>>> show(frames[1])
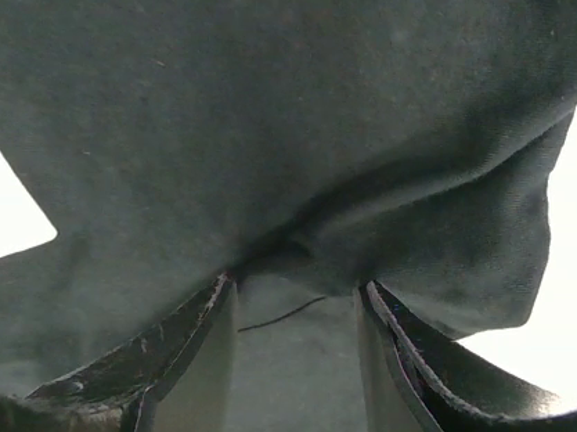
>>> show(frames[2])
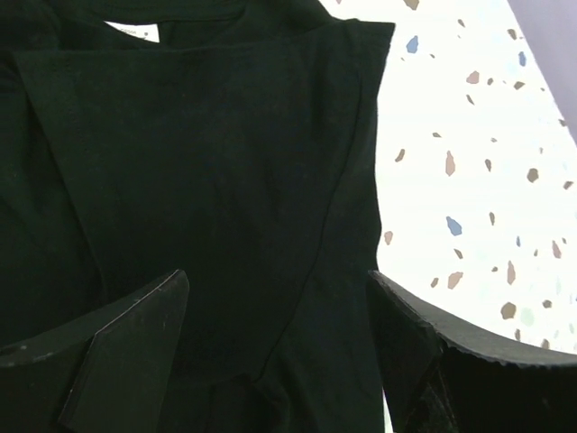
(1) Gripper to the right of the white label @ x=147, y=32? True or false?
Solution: true
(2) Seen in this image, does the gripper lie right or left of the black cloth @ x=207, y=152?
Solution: right
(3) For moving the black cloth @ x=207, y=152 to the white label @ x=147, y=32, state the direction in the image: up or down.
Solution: up
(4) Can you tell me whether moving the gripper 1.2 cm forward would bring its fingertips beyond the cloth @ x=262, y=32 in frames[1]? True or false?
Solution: false
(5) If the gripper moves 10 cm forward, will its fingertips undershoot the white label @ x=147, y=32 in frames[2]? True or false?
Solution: true
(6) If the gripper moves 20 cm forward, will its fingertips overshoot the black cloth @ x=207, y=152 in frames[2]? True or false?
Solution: true
